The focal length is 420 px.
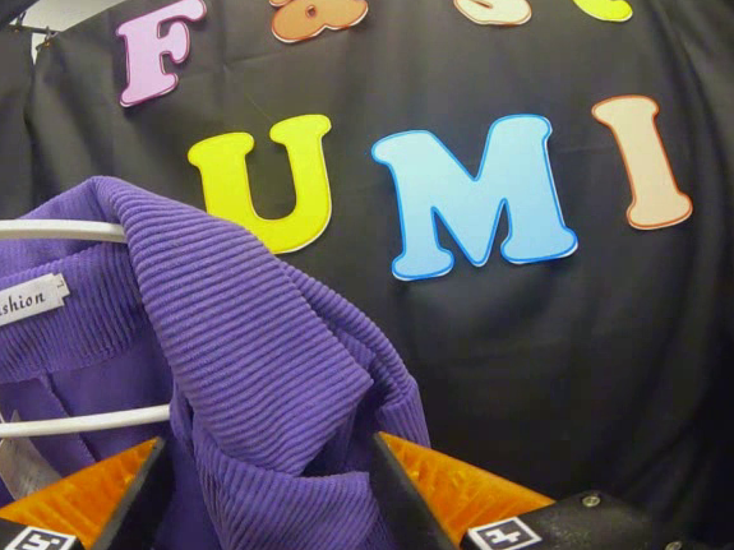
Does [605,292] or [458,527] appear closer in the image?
[458,527]

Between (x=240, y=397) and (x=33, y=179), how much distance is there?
124.8cm

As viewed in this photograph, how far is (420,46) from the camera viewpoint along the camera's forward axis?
2.641 feet

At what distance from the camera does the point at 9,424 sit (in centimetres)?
11.2

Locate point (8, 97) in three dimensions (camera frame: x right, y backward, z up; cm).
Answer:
(-109.9, -80.6, 65.4)

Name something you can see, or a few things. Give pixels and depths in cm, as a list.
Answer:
- purple garment [264,361]: 12.3 cm

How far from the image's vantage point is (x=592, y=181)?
0.770 metres

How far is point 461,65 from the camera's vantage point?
79.6cm

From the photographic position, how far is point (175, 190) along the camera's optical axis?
0.889 m

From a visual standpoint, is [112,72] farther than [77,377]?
Yes

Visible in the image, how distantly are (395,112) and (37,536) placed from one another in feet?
2.984

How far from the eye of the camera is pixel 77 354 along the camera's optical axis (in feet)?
0.424

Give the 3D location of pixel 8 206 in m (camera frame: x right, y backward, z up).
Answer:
(-0.982, -0.800, 0.215)

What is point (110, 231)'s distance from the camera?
120 mm

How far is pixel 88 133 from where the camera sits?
0.885m

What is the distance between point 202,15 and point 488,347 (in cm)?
116.5

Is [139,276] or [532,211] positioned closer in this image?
[139,276]

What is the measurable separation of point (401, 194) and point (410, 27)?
0.470m
